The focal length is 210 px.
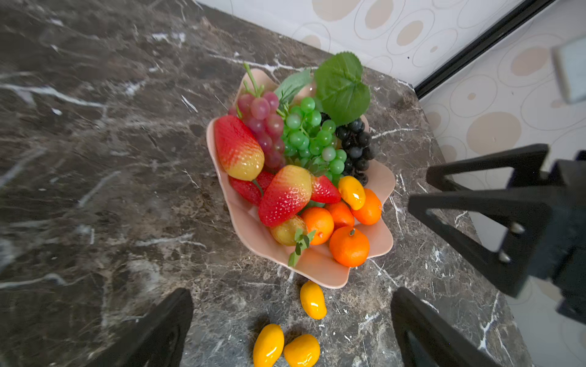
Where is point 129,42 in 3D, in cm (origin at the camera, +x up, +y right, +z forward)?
(16.2, -19.9, 25.3)

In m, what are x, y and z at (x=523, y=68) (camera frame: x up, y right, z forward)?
(0.255, 0.554, 0.486)

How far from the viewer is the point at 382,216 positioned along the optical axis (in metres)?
0.364

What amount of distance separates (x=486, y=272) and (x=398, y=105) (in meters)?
0.498

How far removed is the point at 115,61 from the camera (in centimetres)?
23.7

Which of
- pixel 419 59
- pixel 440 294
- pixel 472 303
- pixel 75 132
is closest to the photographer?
pixel 75 132

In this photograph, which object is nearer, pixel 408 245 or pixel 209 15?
pixel 209 15

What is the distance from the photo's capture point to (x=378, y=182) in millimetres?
300

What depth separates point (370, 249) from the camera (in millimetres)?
239

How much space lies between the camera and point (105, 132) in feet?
0.682

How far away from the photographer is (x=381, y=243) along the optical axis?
0.246 metres

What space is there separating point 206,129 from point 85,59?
0.136 m

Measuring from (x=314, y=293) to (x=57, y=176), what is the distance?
26.8cm

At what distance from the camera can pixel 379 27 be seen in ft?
1.510

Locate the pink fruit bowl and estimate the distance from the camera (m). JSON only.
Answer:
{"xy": [316, 266], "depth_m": 0.209}

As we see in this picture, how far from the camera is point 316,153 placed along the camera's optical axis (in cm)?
26.9

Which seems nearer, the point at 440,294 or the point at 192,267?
the point at 192,267

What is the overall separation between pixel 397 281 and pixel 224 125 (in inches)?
13.14
